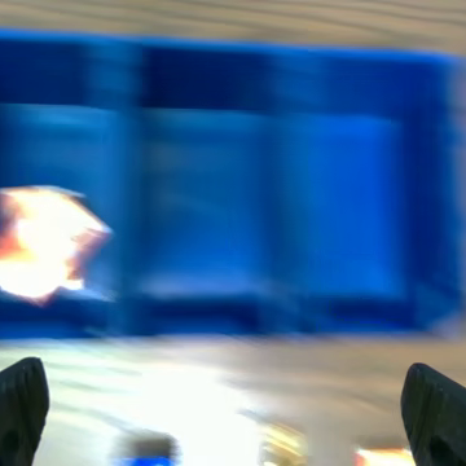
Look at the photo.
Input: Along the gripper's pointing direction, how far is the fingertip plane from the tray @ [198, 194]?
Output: 0.204 meters
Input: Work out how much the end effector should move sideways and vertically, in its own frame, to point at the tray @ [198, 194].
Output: Left 0.026 meters, down 0.033 meters
